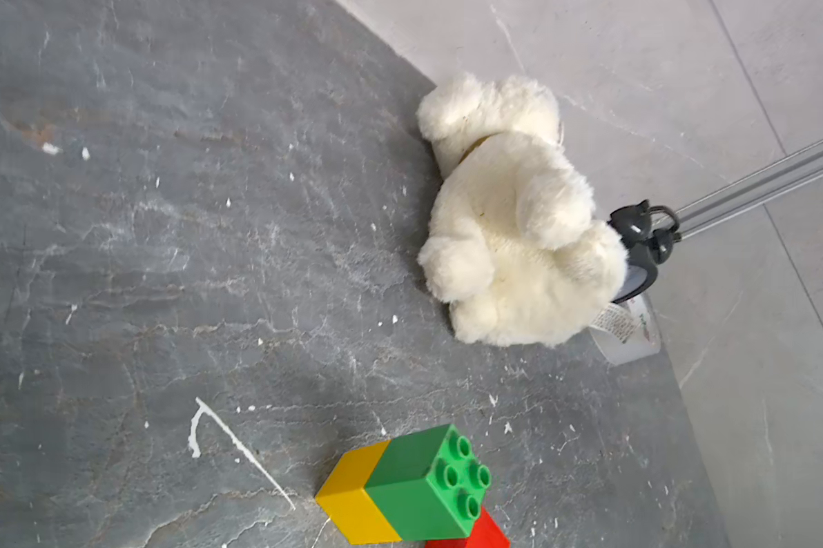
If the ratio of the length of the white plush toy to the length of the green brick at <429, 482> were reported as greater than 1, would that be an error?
No.
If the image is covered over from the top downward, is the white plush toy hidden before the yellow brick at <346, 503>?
Yes.
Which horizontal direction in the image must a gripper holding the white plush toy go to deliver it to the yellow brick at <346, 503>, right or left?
Left.
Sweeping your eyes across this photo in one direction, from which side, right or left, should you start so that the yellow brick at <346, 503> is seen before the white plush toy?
Left.
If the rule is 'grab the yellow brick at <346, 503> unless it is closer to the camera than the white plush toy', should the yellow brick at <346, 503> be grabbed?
No.
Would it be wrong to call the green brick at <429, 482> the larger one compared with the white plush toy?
Yes.
